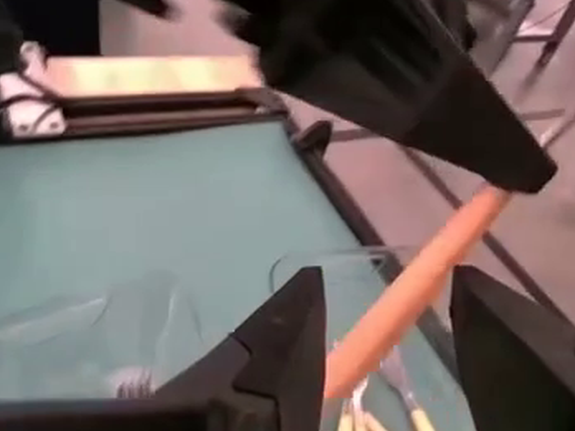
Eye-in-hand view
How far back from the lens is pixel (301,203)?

66.6 cm.

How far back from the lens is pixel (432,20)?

14.7 cm.

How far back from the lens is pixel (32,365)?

45.1 cm.

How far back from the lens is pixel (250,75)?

84.8 cm.

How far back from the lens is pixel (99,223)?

57.3 cm.

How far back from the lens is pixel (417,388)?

51.4 cm.

